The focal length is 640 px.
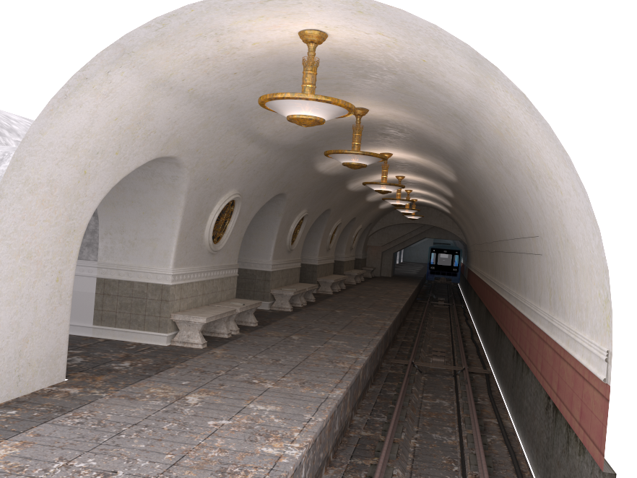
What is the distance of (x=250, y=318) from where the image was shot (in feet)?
43.1

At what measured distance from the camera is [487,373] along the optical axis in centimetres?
1502

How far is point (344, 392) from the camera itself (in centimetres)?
816

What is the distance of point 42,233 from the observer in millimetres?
6823

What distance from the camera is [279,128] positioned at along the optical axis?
1055 centimetres

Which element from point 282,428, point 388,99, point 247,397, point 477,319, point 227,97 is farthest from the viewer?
point 477,319

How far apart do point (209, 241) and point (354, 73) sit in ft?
15.4

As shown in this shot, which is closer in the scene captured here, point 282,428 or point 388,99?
point 282,428

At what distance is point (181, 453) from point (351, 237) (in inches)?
918

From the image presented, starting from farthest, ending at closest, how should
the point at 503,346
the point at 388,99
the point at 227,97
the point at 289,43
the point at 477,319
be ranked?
the point at 477,319 → the point at 503,346 → the point at 388,99 → the point at 227,97 → the point at 289,43

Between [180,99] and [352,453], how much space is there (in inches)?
206

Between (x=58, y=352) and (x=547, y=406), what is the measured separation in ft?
19.7

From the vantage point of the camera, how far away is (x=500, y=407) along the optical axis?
12.1 meters

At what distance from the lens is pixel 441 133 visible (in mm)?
10095

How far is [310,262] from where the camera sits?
22092 mm

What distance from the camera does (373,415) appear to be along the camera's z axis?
427 inches

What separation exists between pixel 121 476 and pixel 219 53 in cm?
429

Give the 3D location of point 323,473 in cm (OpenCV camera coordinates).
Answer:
(6, 291, 793)

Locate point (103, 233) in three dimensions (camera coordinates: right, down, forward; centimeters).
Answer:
(-348, -9, 1047)

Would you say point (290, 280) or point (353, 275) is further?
point (353, 275)

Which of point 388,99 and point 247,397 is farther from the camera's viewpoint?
point 388,99

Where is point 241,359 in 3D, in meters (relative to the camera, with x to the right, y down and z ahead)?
(-1.15, 1.81, 9.60)

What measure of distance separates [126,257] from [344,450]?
182 inches
